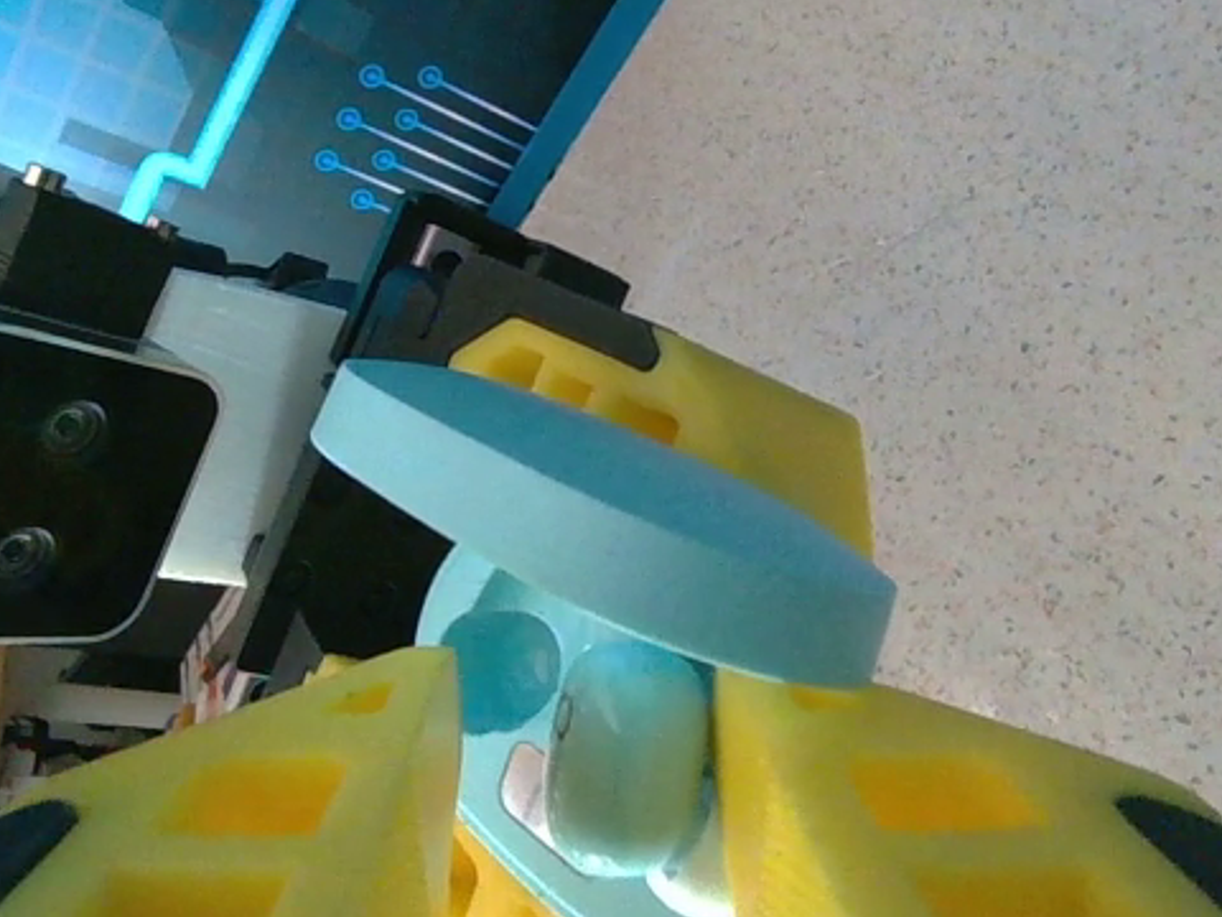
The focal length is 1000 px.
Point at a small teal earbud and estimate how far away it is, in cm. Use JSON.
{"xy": [635, 709], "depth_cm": 8.9}
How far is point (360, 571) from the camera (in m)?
0.161
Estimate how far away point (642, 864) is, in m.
0.089
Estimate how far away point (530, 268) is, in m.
0.176
